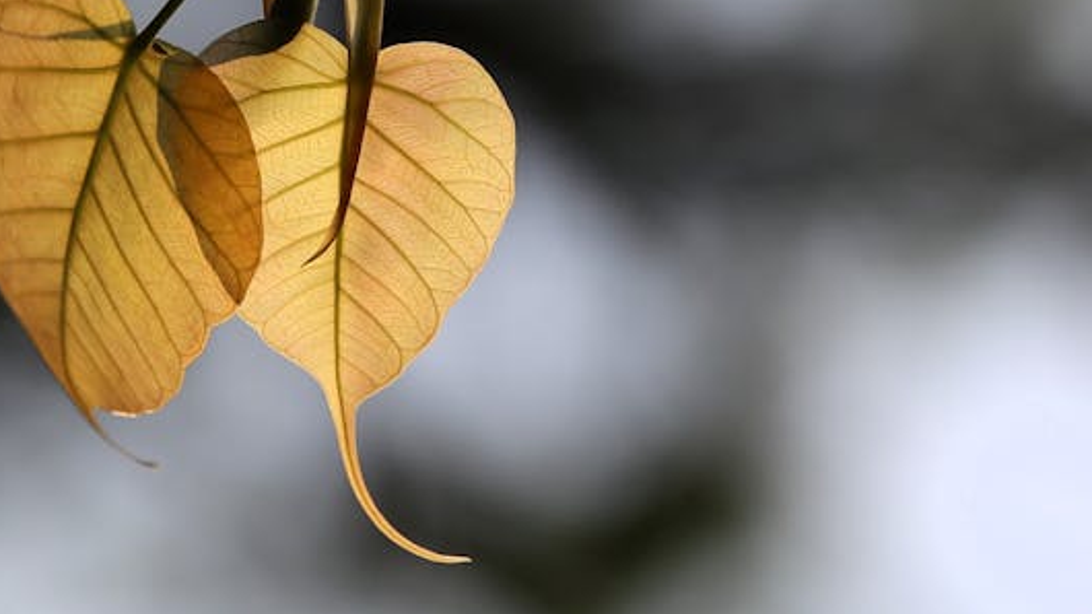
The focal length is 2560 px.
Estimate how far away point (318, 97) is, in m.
0.39
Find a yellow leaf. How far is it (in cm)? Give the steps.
Pixel: (384, 223)
Endpoints: (373, 524), (378, 54)
Size in the image = √((378 - 373)² + (524 - 54)²) = 470 px
Actual size ≈ 7.5 cm
Depth = focal length × actual size / size in the image = 2560 × 7.5 / 470 = 40.9 cm
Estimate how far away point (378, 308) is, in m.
0.42
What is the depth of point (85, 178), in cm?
38.9
